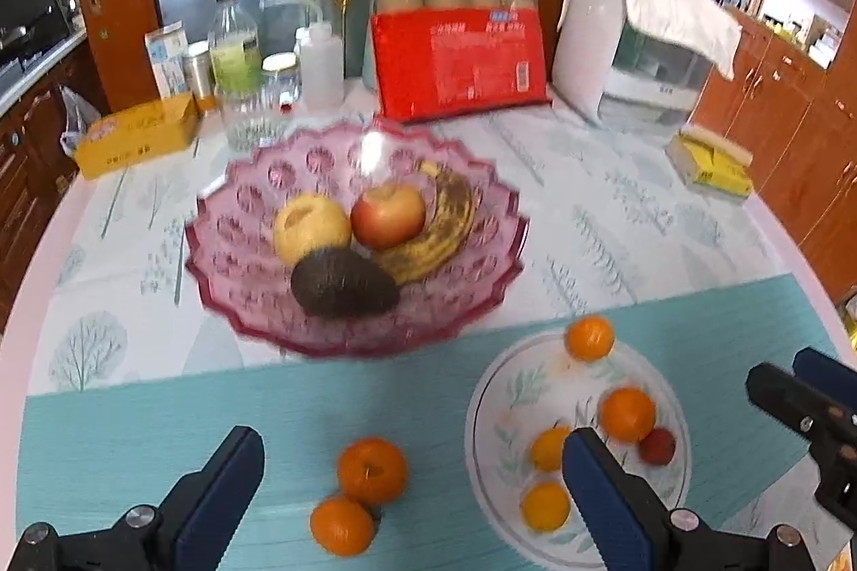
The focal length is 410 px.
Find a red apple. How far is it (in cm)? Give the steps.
Pixel: (388, 215)
Opposite edges: (353, 229), (425, 201)
Size in pixels = √((425 − 353)² + (229 − 201)²) = 77 px
Physical size ≈ 6.6 cm
Distance = focal length × physical size ÷ size in pixels = 410 × 6.6 ÷ 77 = 35.1 cm
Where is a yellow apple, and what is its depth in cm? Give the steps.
Pixel: (311, 229)
Opposite edges: (273, 240), (344, 211)
Size in pixels = √((344 − 273)² + (240 − 211)²) = 77 px
Physical size ≈ 6.4 cm
Distance = focal length × physical size ÷ size in pixels = 410 × 6.4 ÷ 77 = 34.1 cm
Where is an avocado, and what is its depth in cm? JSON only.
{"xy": [343, 282], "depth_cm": 28.6}
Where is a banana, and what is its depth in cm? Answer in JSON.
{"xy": [444, 242], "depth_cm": 33.2}
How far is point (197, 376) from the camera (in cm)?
30.1
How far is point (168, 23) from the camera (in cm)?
44.8
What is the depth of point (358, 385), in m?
0.308
